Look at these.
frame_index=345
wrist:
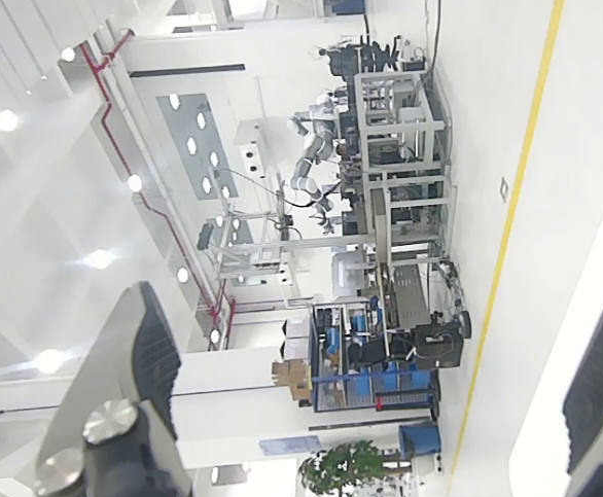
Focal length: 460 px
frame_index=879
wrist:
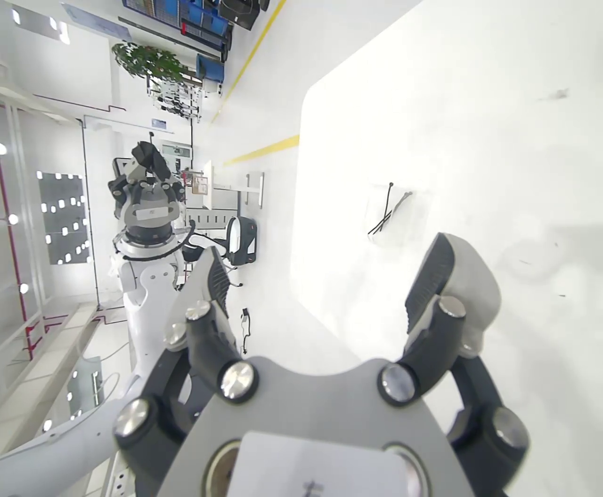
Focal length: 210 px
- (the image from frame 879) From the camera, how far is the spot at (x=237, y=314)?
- 3.94 m
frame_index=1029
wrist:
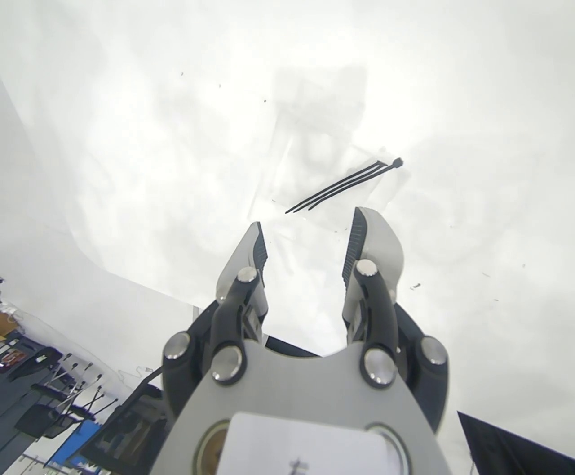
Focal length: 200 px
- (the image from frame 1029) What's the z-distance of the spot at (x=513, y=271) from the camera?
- 0.19 m
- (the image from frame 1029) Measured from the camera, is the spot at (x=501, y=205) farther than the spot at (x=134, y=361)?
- no
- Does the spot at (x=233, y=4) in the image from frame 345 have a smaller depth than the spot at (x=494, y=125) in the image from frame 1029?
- no
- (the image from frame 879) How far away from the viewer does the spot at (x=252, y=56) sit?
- 3.16 m
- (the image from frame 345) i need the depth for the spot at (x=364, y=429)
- 6.26 m
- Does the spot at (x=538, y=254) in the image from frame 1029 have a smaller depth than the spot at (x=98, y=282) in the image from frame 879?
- yes
